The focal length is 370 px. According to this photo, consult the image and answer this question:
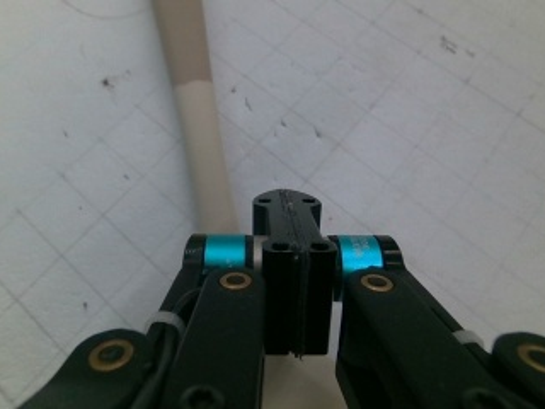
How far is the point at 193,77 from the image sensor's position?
14.5 cm

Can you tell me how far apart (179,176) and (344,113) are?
0.068m

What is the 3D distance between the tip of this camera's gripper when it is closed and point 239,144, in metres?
0.042

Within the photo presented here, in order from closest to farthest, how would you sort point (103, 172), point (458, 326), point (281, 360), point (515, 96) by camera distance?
point (458, 326)
point (281, 360)
point (103, 172)
point (515, 96)

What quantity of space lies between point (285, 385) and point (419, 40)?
147 mm

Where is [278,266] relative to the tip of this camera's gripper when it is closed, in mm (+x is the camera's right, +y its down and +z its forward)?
(-1, 6, -38)

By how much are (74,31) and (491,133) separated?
0.176 m

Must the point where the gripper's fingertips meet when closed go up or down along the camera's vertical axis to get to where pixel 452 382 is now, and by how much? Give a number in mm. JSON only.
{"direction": "down", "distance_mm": 17}

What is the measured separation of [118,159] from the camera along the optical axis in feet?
0.438

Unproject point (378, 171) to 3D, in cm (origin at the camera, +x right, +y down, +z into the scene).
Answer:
(3.9, -1.2, 13.9)

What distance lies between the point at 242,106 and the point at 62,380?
0.116m

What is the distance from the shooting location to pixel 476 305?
4.89 inches

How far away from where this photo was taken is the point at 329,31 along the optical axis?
0.524 feet

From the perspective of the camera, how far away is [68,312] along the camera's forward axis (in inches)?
4.49

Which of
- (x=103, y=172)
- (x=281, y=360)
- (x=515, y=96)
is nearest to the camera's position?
(x=281, y=360)

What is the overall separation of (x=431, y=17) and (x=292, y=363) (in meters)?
0.155

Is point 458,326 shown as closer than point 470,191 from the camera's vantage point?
Yes

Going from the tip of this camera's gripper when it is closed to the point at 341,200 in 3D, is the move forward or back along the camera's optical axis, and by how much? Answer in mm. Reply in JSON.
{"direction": "forward", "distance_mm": 21}

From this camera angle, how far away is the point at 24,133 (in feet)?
0.440

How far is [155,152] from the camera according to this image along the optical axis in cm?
13.5

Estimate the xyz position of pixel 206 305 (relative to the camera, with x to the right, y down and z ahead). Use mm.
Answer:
(-11, 17, 62)

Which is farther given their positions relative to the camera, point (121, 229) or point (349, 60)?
point (349, 60)

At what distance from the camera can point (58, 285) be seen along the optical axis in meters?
0.117

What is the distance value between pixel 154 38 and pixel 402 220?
124 millimetres

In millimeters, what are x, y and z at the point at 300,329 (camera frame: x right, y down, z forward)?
(6, 26, 77)

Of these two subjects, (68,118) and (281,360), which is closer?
(281,360)

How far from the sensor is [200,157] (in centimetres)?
13.4
